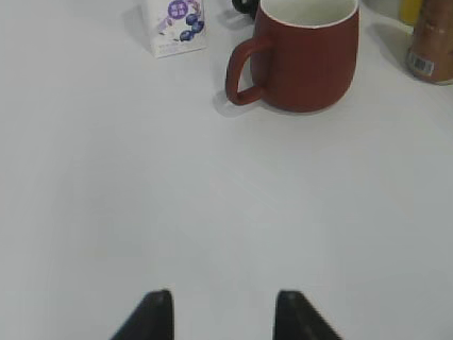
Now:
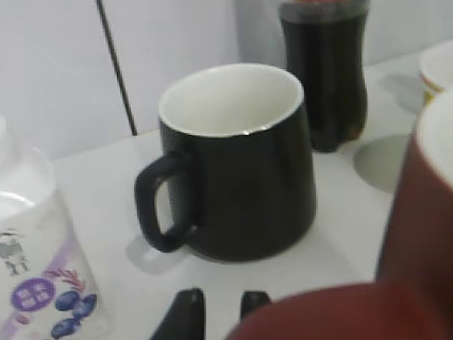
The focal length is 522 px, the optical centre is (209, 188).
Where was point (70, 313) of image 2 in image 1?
[191, 28]
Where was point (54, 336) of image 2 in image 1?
[180, 38]
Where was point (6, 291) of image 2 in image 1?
[167, 3]
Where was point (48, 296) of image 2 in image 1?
[184, 13]
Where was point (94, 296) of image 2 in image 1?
[203, 23]
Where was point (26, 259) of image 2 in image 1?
out of view
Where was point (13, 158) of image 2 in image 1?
out of view
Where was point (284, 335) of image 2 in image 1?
on the gripper
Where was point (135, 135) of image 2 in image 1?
out of view
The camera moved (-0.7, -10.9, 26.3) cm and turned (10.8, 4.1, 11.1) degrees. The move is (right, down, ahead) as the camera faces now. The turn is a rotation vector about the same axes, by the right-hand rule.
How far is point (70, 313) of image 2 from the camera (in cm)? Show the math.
In image 1: (191, 28)
Lens distortion: small
With the camera's turn undone = (191, 28) rotated by (-10.8, -4.1, -11.1) degrees = (135, 139)
Shift in y = 139 - 313 = -174 px
Pixels from centre = 139 - 188 = -49 px
Depth = (focal length · move down - pixels from centre · move ahead) / shift = (522 · (-10.9) - (-49) · 26.3) / (-174) = (-5689.8 - (-1288.7)) / (-174) = -4401.1 / (-174) = 25.3 cm
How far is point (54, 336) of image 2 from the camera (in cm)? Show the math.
In image 1: (180, 38)
Lens distortion: small
With the camera's turn undone = (180, 38) rotated by (-10.8, -4.1, -11.1) degrees = (126, 150)
Shift in y = 150 - 336 = -186 px
Pixels from centre = 150 - 188 = -38 px
Depth = (focal length · move down - pixels from centre · move ahead) / shift = (522 · (-10.9) - (-38) · 26.3) / (-186) = (-5689.8 - (-999.4)) / (-186) = -4690.4 / (-186) = 25.2 cm
